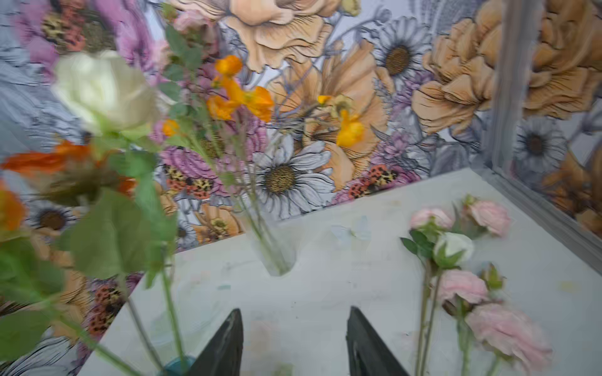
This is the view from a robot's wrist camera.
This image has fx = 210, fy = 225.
[request] For someone standing opposite the camera and facing it, is the pale pink flower @ (500,325) to their right or left of the white rose @ (105,90)?
a. left
b. right
[reply] a. left
[request] Seen from the reverse side of a transparent slide of this photo, which side of the white rose @ (105,90) is the pale pink flower @ (500,325) on: right or left?
a. left
b. right
[reply] a. left
[request] Would the lens need a shorter focus distance for the white rose @ (105,90) than for the pale pink flower @ (500,325)?
a. yes
b. no
[reply] a. yes
[request] A list sorted from nearest to farthest from the camera puts the white rose @ (105,90) before the pale pink flower @ (500,325). Is that order wrong or correct?
a. wrong
b. correct
[reply] b. correct
